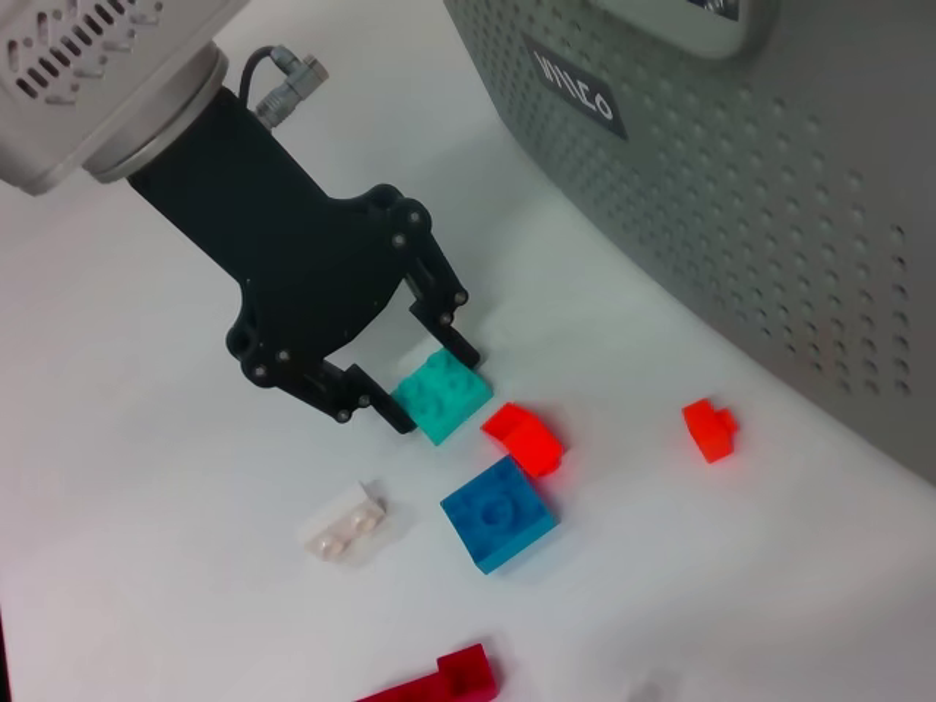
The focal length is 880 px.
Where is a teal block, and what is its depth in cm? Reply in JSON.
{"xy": [446, 397], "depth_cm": 36.0}
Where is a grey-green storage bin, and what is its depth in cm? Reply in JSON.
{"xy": [762, 192], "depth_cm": 22.6}
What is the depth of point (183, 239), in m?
0.510
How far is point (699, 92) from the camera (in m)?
0.218
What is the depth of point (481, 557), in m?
0.311
